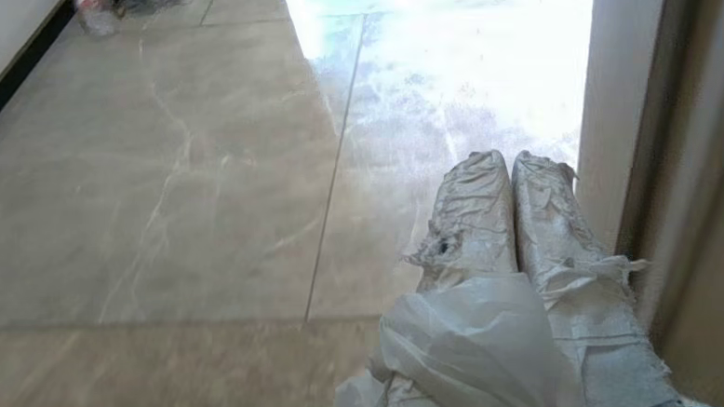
- How far from the surface at 325,128 is the surface at 143,239?
A: 1.249 m
B: 0.210 m
C: 0.689 m
D: 0.381 m
- D
- does the surface at 332,47 sit further than 0.9 m away from the lens
A: No
B: Yes
- B
- The surface at 325,128 — depth?
A: 0.691 m
B: 3.663 m
C: 2.101 m
D: 1.204 m
- D
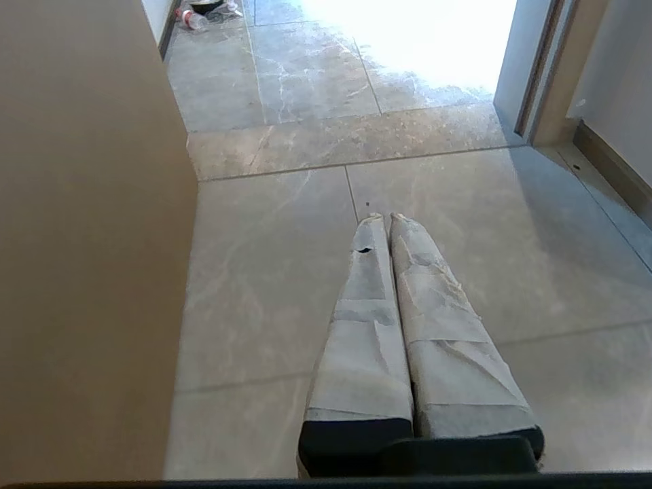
- How far from the surface at 565,396 is the surface at 621,195?
A: 0.339 m
B: 0.625 m
C: 1.150 m
- B
- does the surface at 87,22 sit further than 0.46 m away from the lens
A: No
B: Yes
- B
- The surface at 621,195 — depth?
A: 0.587 m
B: 1.105 m
- B
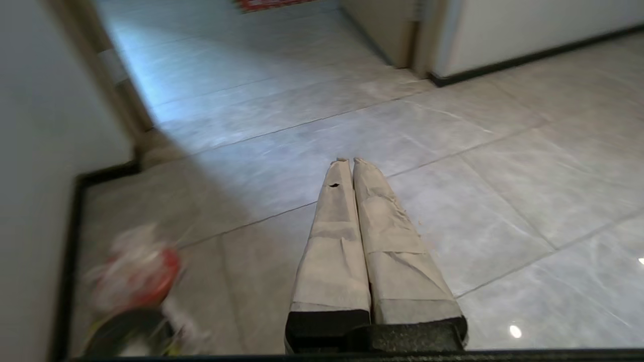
- How far from the surface at 197,181 is the surface at 528,115?
A: 0.713 m
B: 0.410 m
C: 2.164 m
D: 1.243 m
- D
- does the surface at 207,89 sit further than 1 m away from the lens
A: No
B: Yes
- B
- The surface at 608,196 — depth?
A: 1.394 m
B: 0.975 m
C: 0.681 m
D: 0.476 m
- B
